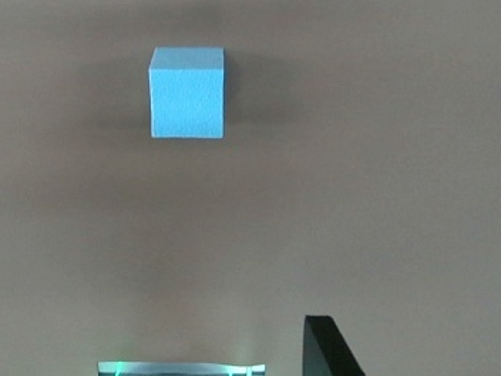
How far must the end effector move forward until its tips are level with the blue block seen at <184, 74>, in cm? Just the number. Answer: 28.1
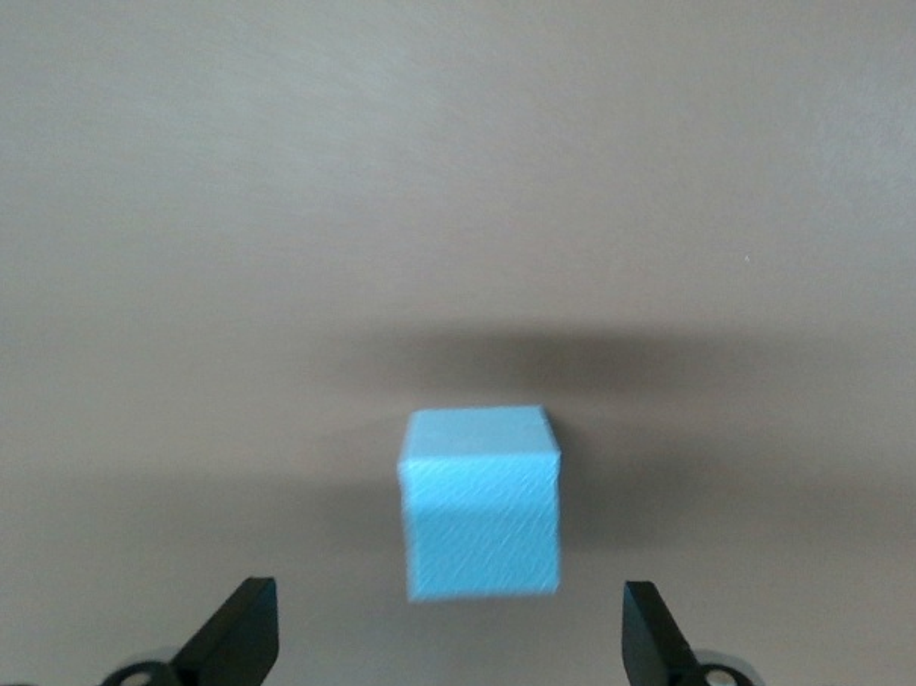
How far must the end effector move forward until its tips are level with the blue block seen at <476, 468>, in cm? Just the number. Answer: 5.4
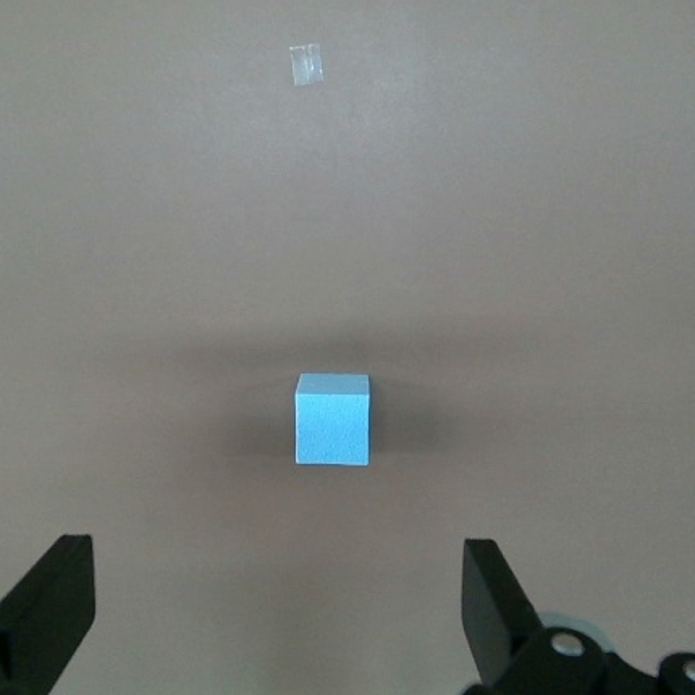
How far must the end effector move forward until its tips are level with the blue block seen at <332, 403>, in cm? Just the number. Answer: 34.0
